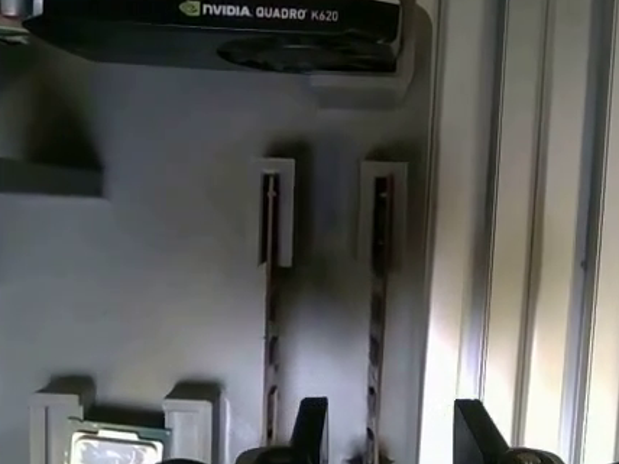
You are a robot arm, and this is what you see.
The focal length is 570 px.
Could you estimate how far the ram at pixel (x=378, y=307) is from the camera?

200 mm

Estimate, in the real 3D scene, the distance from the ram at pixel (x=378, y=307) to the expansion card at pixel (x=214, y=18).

111 mm

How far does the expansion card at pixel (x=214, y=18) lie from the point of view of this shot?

133 mm

